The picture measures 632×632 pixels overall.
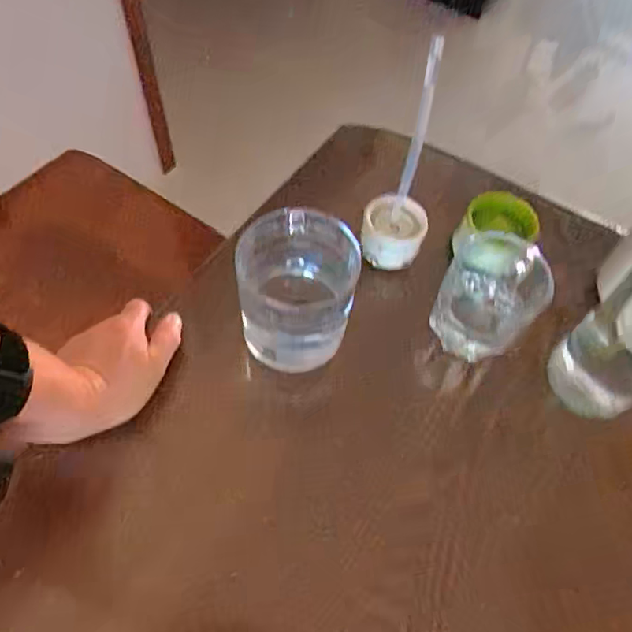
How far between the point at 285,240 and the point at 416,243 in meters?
0.132

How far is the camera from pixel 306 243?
43.9 cm

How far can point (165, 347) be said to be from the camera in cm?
43.0

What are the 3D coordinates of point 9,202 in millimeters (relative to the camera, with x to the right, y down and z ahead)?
(-486, -181, 870)

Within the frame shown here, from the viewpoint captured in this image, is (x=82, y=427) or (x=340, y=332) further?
(x=340, y=332)

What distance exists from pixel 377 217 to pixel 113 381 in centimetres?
27.1

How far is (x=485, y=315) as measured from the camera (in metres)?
0.448

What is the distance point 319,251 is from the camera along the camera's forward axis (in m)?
0.444

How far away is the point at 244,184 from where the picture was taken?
3.181ft

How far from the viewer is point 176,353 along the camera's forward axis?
436 millimetres

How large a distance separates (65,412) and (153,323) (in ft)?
0.373

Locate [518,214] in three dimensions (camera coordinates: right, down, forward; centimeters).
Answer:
(19.4, -9.7, 52.7)

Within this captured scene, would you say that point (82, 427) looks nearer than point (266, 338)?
Yes

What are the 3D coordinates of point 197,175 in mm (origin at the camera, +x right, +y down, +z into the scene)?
(-208, -247, 963)

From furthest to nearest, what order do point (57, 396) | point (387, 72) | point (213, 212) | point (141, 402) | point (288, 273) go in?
1. point (213, 212)
2. point (387, 72)
3. point (288, 273)
4. point (141, 402)
5. point (57, 396)

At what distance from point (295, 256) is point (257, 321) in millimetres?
65

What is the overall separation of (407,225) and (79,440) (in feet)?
1.090

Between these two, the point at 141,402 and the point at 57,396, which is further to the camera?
the point at 141,402

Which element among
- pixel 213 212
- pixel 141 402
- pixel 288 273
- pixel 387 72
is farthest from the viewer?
pixel 213 212

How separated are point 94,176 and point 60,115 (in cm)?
11.1

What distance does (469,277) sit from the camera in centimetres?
47.3

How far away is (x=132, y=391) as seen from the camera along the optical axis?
1.315 feet

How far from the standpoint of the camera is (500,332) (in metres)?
0.449
